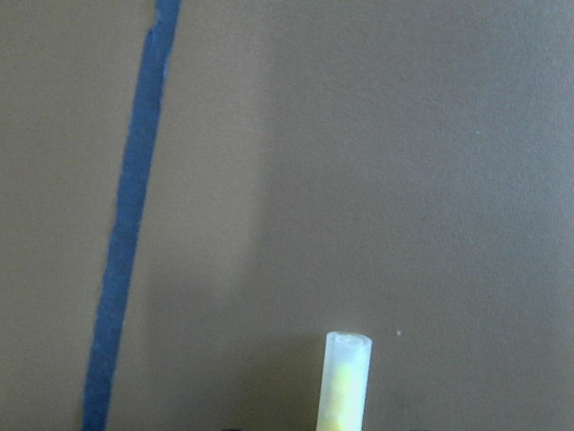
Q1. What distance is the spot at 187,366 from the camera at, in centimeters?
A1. ~15.8 cm

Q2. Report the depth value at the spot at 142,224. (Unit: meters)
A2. ~0.156 m

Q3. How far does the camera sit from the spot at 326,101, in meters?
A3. ~0.154 m

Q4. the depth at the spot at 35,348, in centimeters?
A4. ~15.7 cm

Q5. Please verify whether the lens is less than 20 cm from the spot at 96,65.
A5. Yep

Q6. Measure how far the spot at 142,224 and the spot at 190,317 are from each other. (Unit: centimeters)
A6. ~3.8 cm

